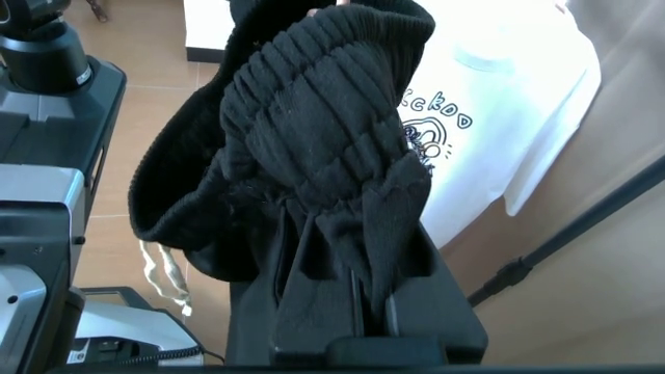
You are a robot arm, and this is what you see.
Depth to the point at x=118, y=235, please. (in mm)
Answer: 1221 millimetres
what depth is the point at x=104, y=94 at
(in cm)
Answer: 47 centimetres
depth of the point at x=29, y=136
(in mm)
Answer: 405 millimetres
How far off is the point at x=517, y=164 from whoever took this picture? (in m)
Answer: 0.69 metres
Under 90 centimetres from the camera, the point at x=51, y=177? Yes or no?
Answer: yes
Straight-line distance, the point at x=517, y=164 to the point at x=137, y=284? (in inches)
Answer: 47 inches
